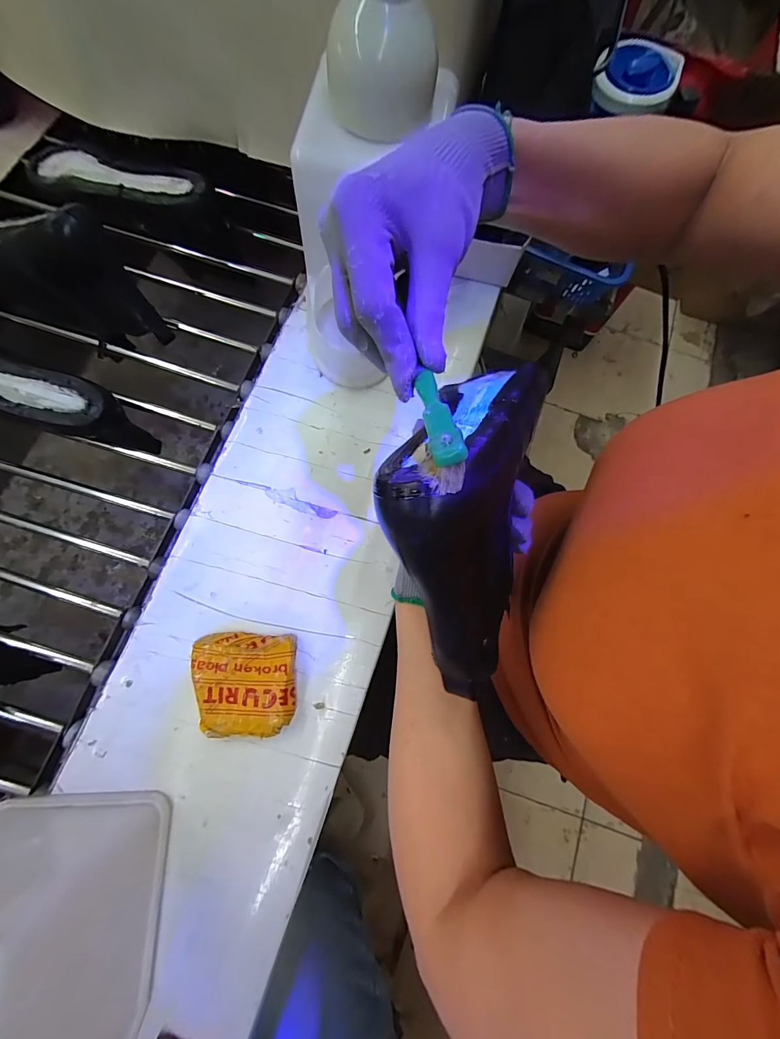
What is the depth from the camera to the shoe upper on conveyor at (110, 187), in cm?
49.9
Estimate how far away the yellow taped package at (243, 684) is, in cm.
35.4
